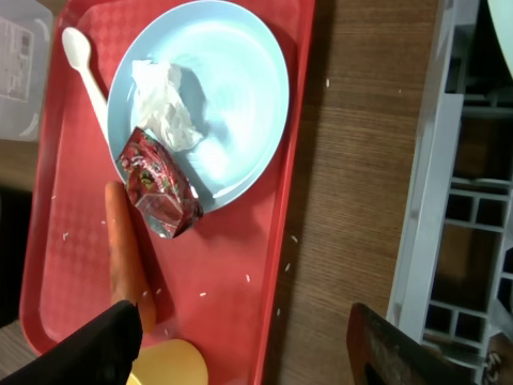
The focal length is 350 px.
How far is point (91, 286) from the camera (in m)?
0.36
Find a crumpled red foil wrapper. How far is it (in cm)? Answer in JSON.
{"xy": [156, 186], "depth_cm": 29.8}
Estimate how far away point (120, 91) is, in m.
0.34
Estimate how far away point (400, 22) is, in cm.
24.7
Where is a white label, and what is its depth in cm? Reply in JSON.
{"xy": [10, 51], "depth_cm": 36.6}
